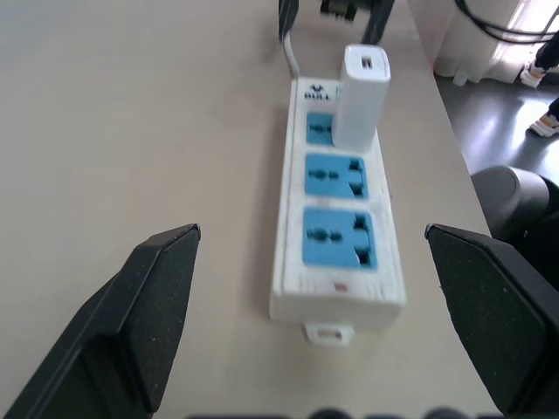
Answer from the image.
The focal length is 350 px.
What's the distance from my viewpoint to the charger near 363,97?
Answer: The estimated depth of the charger near 363,97 from the camera is 6.6 inches.
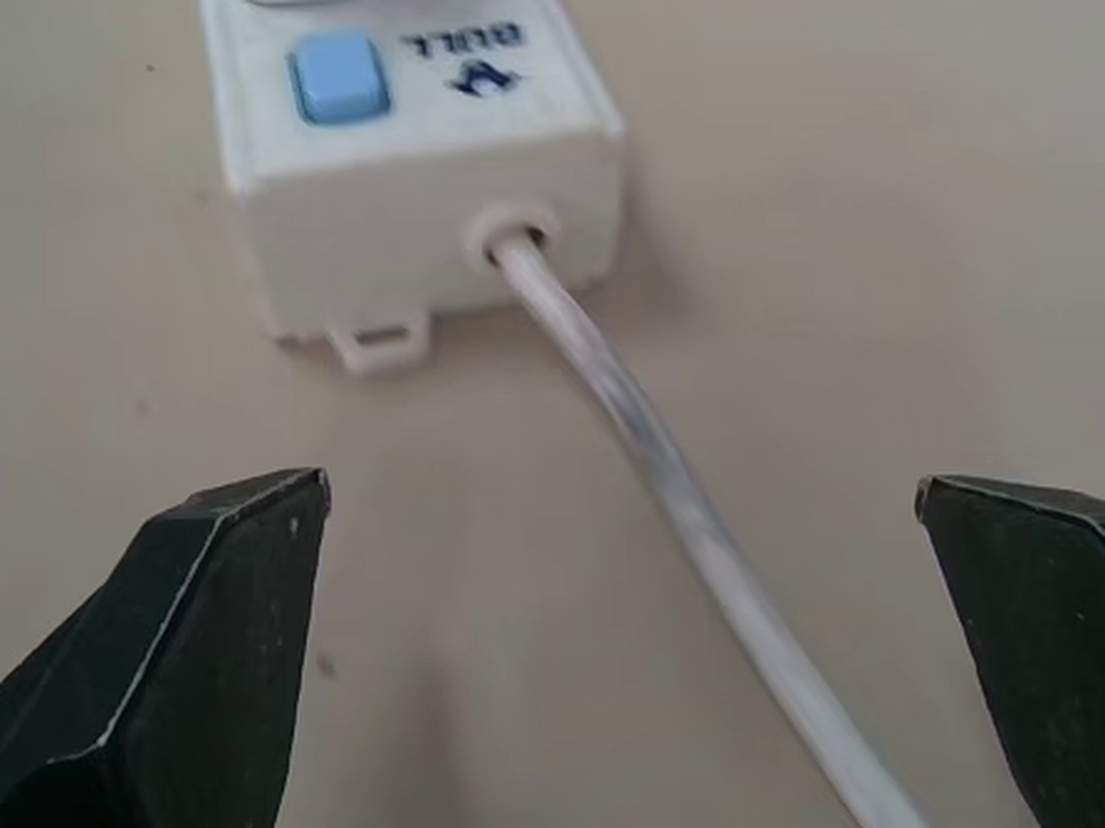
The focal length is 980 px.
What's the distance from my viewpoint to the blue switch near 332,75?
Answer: The estimated depth of the blue switch near 332,75 from the camera is 5.6 inches.
